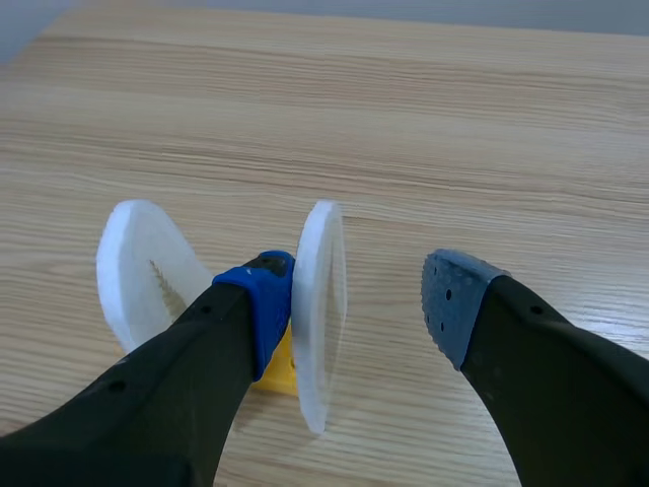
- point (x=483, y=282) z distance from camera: 10.8 cm
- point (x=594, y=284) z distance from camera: 21.4 cm
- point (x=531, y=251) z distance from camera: 22.7 cm
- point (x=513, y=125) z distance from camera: 28.9 cm
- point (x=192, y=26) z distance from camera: 36.5 cm
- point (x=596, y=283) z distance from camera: 21.5 cm
